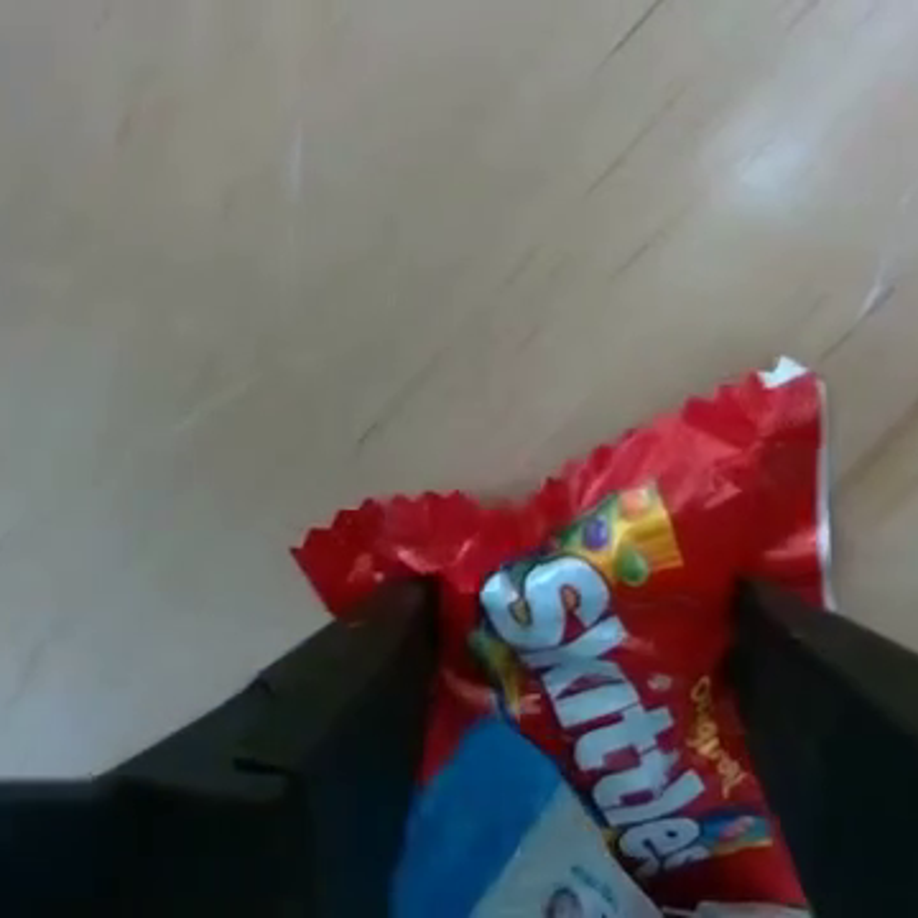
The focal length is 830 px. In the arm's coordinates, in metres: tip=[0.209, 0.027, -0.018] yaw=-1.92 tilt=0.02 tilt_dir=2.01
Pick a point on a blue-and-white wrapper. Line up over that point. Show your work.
Blue-and-white wrapper: pixel (498, 842)
Spot straight below the gripper: (583, 611)
Error right in the image ~ -0.011 m
Error up in the image ~ -0.018 m
Image right, in the arm's axes = (cos(yaw), sin(yaw)) = (cos(-1.92), sin(-1.92)) = (-0.342, -0.940)
Image up, in the arm's axes = (-sin(yaw), cos(yaw)) = (0.940, -0.342)
Move = error right * image right + error up * image up = -0.011 * (-0.342, -0.940) + (-0.018) * (0.940, -0.342) = (-0.013, 0.016) m
New position = tip + move = (0.209, 0.027) + (-0.013, 0.016) = (0.196, 0.043) m
Distance to move = sqrt((-0.013)**2 + 0.016**2) = 0.021 m
Lined up before moving (within 0.02 m)? 0.021 >= 0.02, so no
